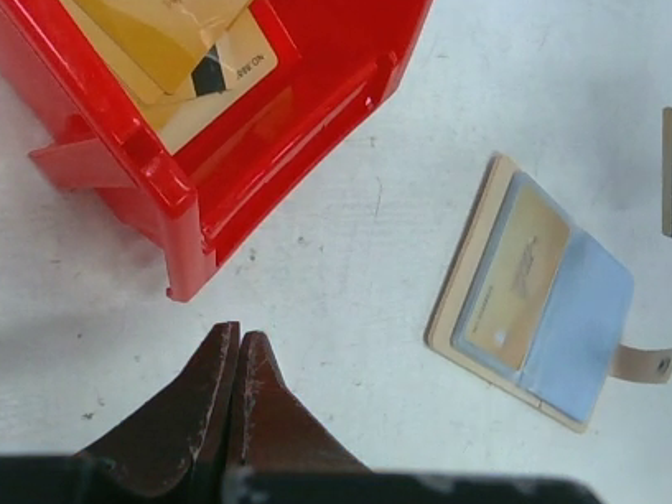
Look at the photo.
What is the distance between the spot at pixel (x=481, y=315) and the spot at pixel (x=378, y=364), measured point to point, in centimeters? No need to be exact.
6 cm.
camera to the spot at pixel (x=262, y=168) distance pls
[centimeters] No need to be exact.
20 cm.
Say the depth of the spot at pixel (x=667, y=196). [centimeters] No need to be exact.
36 cm.
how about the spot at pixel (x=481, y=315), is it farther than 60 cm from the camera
Nope.
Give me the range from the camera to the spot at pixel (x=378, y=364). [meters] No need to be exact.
0.30 m.
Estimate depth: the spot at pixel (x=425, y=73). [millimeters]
305 mm.
